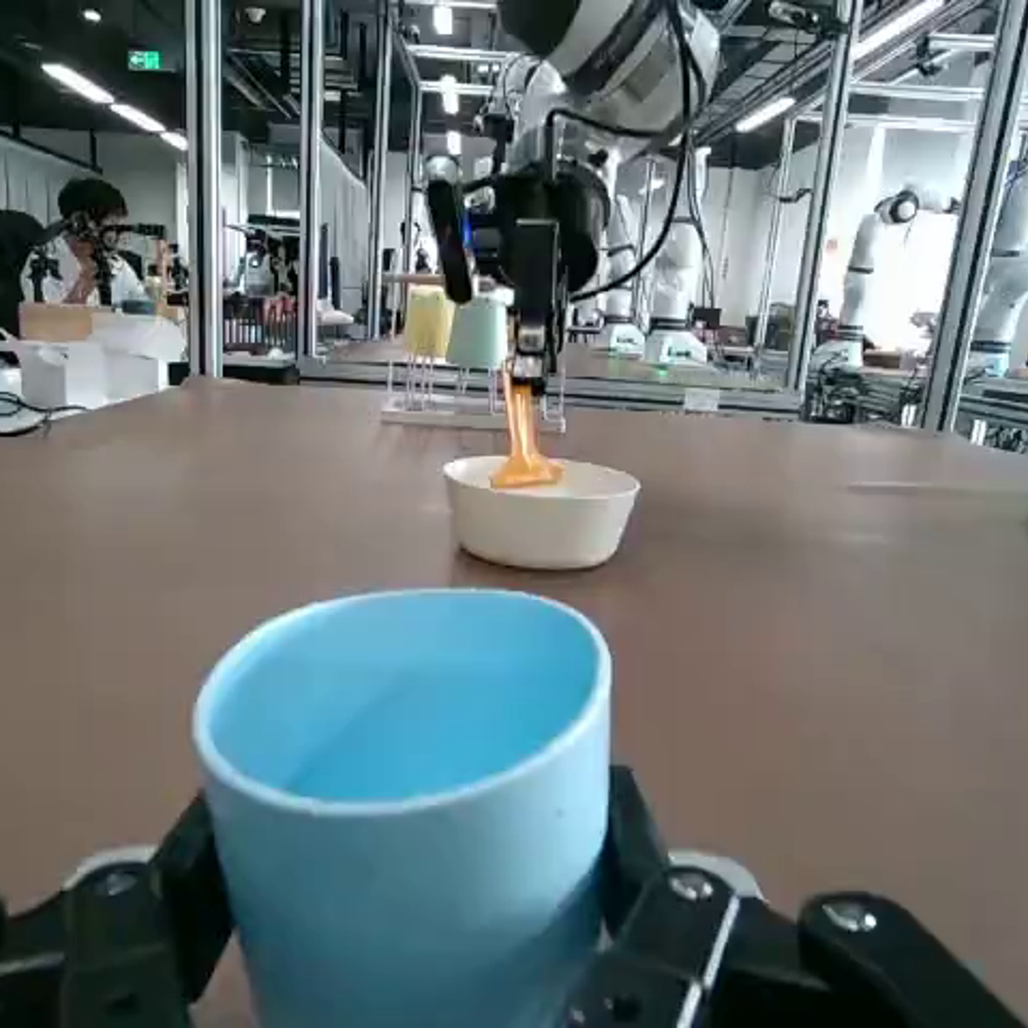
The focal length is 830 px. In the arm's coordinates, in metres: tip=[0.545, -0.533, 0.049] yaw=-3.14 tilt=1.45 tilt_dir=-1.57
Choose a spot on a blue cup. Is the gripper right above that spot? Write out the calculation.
Blue cup: at (401, 806)
Where the gripper would land: (421, 1024)
Error right in the image ≈ -0.001 m
Error up in the image ≈ -0.052 m (measured in the arm's xy plane; from this camera angle, the point appears above the landing spot)
Image right, in the arm's axes = (cos(yaw), sin(yaw)) = (cos(-3.14), sin(-3.14)) = (-1.000, -0.002)
Image up, in the arm's axes = (-sin(yaw), cos(yaw)) = (0.002, -1.000)
Move = error right · image right + error up · image up = -0.001 · (-1.000, -0.002) + (-0.052) · (0.002, -1.000) = (0.001, 0.052) m
New position = tip + move = (0.545, -0.533) + (0.001, 0.052) = (0.546, -0.481) m
Distance to move = √(0.001² + 0.052²) = 0.052 m
Lined up (within 0.02 m)? 0.052 ≥ 0.02, so no
